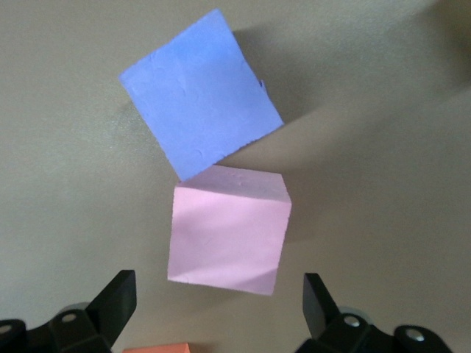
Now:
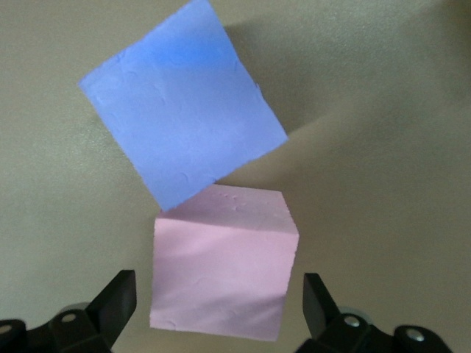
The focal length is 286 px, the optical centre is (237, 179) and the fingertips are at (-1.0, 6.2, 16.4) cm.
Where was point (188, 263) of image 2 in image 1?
[200, 226]
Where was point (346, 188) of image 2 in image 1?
[339, 172]
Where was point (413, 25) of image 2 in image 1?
[398, 30]
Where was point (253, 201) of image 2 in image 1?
[256, 180]
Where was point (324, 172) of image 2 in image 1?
[319, 158]
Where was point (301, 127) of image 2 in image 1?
[299, 118]
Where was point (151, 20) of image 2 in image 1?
[173, 25]
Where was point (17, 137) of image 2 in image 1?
[58, 123]
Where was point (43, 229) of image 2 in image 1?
[76, 203]
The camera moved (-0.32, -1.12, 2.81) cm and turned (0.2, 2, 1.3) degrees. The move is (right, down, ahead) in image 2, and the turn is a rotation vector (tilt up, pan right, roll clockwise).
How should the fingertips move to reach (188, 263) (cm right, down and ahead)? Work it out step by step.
Match in image 1: (200, 226)
Lens distortion: small
Corrected for the turn = (200, 226) rotated by (-0.2, -2, -1.3) degrees = (191, 228)
Shift in y = 228 - 263 = -35 px
Pixels from centre = 228 - 179 = 49 px
Depth = (focal length × move down - pixels from centre × move ahead) / shift = (286 × (-1.12) - 49 × 2.81) / (-35) = (-320.32 - 137.69) / (-35) = -458.01 / (-35) = 13.1 cm
Right of the camera = (x - centre x) × depth / focal length = (188 - 237) × 13.1 / 286 = -2.2 cm
Down from the camera = (y - centre y) × depth / focal length = (263 - 179) × 13.1 / 286 = 3.8 cm
Offset = (right, down, depth) - fingertips = (-2.2, 3.8, 13.1) - (-1.0, 6.2, 16.4) = (-1.2, -2.4, -3.3) cm
Between the fingers? no
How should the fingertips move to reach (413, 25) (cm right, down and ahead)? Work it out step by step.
Match in image 1: (398, 30)
Lens distortion: small
Corrected for the turn = (398, 30) rotated by (-0.2, -2, -1.3) degrees = (382, 31)
Shift in x = 382 - 413 = -31 px
Pixels from centre = 382 - 237 = 145 px
Depth = (focal length × move right - pixels from centre × move ahead) / shift = (286 × (-0.32) - 145 × 2.81) / (-31) = (-91.52 - 407.45) / (-31) = -498.97 / (-31) = 16.1 cm
Right of the camera ≈ 10.0 cm
Down from the camera ≈ -8.8 cm
Offset = (right, down, depth) - fingertips = (10.0, -8.8, 16.1) - (-1.0, 6.2, 16.4) = (11.0, -15.0, -0.3) cm
Between the fingers? no
